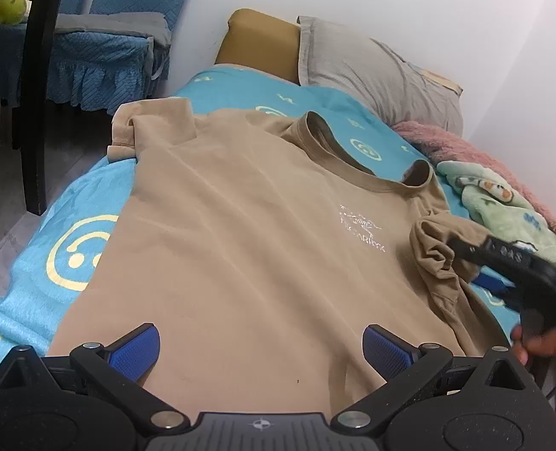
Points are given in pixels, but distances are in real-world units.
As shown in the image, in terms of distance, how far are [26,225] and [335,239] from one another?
0.741 m

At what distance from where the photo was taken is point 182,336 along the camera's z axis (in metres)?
0.157

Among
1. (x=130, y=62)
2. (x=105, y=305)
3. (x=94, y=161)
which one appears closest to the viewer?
(x=105, y=305)

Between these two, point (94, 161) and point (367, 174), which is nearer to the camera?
point (367, 174)

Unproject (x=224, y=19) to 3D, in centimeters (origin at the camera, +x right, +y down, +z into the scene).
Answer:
(-18.1, -74.9, 95.9)

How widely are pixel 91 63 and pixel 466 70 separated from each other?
1.350 metres

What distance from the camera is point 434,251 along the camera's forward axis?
0.937ft

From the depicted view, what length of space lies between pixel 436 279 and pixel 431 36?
1.143 m

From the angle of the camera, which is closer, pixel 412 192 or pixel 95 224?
pixel 95 224

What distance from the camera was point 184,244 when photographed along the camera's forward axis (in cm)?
21.1

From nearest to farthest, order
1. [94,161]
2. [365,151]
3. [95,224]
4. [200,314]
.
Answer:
[200,314] < [95,224] < [365,151] < [94,161]

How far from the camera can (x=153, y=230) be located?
0.211 meters

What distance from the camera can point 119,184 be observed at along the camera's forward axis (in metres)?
0.261

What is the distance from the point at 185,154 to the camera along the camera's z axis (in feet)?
0.973

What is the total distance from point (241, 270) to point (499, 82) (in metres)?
1.487

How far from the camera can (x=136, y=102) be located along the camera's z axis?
14.89 inches

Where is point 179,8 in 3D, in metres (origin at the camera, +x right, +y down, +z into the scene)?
(-0.333, -0.780, 0.893)

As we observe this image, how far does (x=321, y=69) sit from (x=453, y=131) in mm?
548

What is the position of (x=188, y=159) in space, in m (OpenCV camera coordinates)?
(-0.085, -0.064, 0.292)

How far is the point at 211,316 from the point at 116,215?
0.391 ft

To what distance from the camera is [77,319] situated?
0.443 ft

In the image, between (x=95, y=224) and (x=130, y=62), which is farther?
(x=130, y=62)

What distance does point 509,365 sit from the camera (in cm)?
7.1
